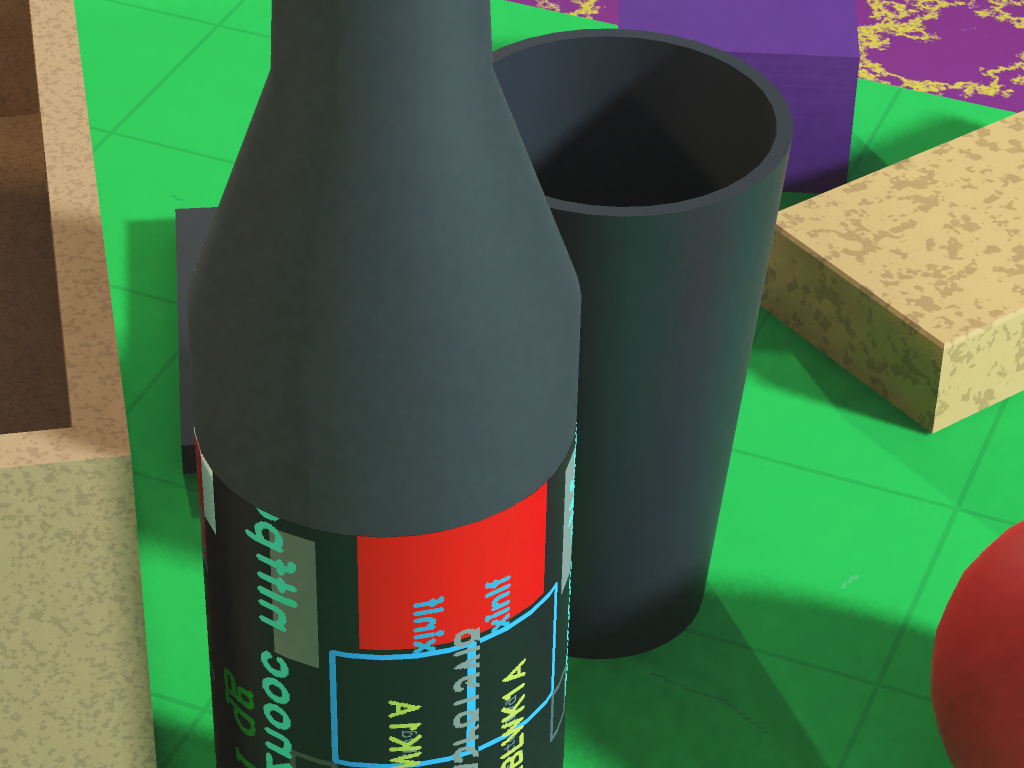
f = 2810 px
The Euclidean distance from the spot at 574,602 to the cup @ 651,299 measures 8.0 centimeters.
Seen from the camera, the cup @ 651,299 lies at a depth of 50.4 centimeters.
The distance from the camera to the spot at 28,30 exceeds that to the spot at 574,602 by 15.1 centimeters.
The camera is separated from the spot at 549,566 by 44.2 centimeters.
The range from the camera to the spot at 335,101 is 39.1 centimeters.
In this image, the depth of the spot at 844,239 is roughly 64.4 centimeters.
